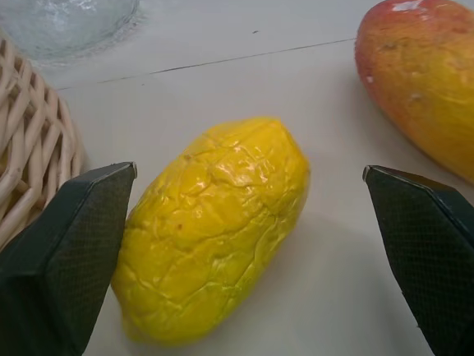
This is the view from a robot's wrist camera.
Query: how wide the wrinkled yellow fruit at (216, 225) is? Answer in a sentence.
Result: A grasp on the wrinkled yellow fruit at (216, 225) requires a jaw opening of about 41 millimeters.
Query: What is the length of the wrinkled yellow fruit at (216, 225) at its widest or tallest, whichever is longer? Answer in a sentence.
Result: The object referred to as the wrinkled yellow fruit at (216, 225) is roughly 78 millimeters long.
